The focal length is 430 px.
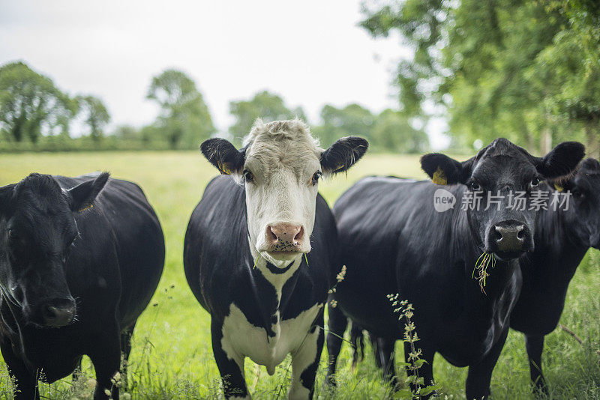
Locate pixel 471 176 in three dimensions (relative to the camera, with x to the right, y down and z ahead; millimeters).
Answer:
(1223, -169, 3076)

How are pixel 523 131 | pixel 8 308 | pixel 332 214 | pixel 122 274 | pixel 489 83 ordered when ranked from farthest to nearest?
1. pixel 523 131
2. pixel 489 83
3. pixel 332 214
4. pixel 122 274
5. pixel 8 308

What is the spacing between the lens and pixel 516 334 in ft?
18.1

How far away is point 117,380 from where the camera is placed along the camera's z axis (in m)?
3.20

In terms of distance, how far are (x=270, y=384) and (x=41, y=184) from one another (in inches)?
109

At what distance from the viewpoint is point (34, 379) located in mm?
2961

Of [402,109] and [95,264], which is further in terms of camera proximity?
[402,109]

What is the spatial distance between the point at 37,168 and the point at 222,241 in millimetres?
1506

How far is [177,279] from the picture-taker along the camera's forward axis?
28.5 ft

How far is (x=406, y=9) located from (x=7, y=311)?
351 inches

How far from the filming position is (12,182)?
9.04 ft

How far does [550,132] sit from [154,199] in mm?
12831

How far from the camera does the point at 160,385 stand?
359 centimetres

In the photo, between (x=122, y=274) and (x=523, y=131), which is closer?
(x=122, y=274)

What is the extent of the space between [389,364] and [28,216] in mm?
3502

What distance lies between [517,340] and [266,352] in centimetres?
359

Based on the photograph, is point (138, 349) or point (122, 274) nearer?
point (122, 274)

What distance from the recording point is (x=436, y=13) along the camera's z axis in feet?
30.9

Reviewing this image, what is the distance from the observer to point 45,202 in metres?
2.56

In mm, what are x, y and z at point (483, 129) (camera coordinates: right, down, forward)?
(4515, -1745, 10617)

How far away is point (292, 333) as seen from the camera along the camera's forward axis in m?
3.33

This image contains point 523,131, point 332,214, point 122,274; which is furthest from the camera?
point 523,131

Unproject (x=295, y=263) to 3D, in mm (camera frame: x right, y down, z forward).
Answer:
(-35, 458, 3115)
